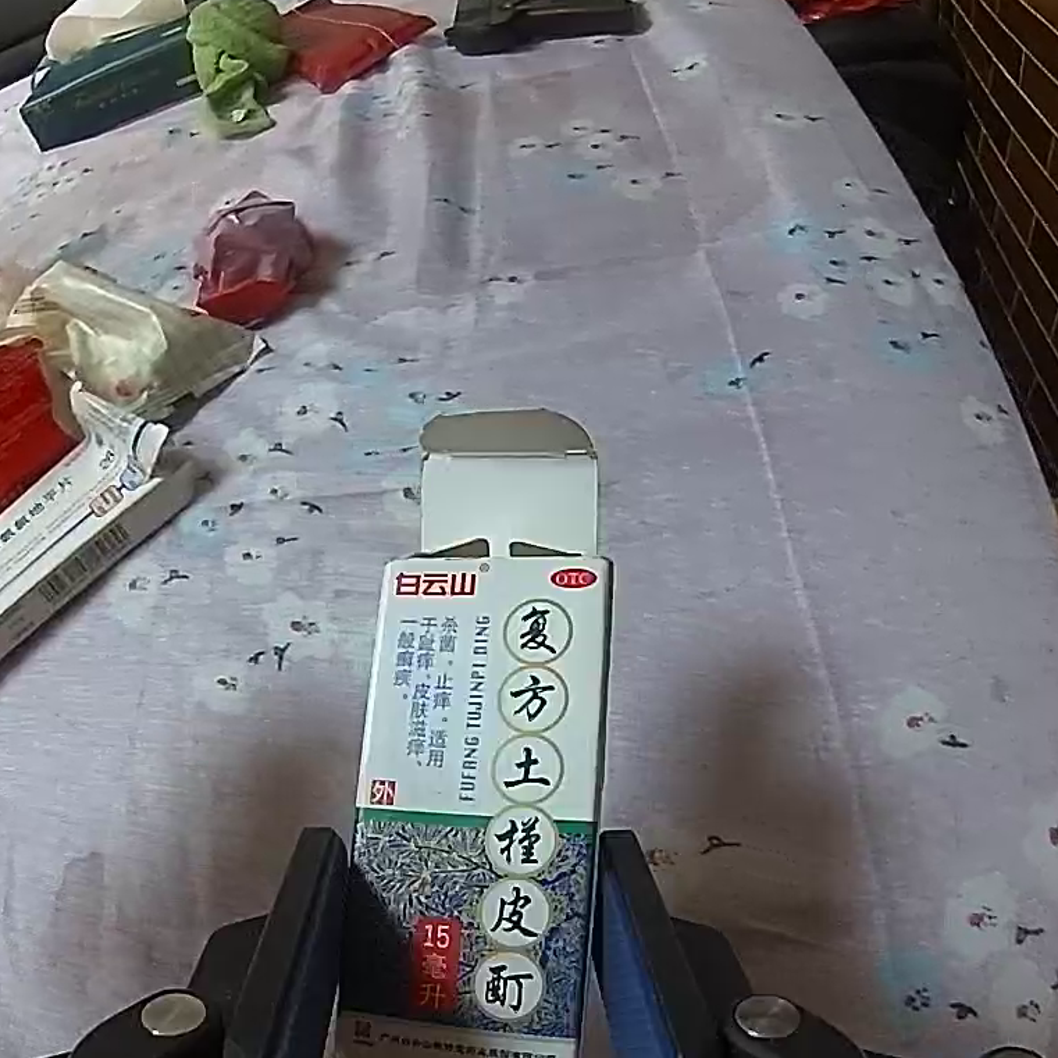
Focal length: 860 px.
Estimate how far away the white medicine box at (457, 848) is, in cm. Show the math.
True size ≈ 3.3 cm
Endpoints: (351, 839), (598, 862)
Apparent size = √((598 − 351)² + (862 − 839)²) = 248 px
Distance = focal length × true size / apparent size = 860 × 3.3 / 248 = 11.4 cm
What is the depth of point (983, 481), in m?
0.215
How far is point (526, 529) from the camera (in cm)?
13.2
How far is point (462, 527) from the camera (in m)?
0.135
